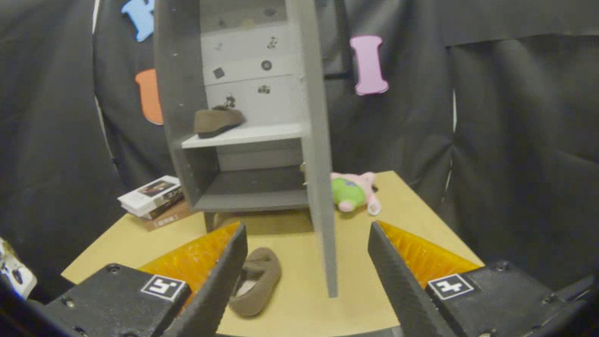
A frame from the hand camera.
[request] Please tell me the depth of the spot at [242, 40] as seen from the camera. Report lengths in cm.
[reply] ~71.5cm
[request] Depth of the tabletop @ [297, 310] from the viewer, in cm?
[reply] ~41.8cm
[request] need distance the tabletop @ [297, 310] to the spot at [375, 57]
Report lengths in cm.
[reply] ~106.3cm
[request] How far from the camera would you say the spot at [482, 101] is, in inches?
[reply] ~30.0in
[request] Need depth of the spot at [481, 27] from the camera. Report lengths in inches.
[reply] ~22.9in
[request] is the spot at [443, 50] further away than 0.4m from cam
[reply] yes
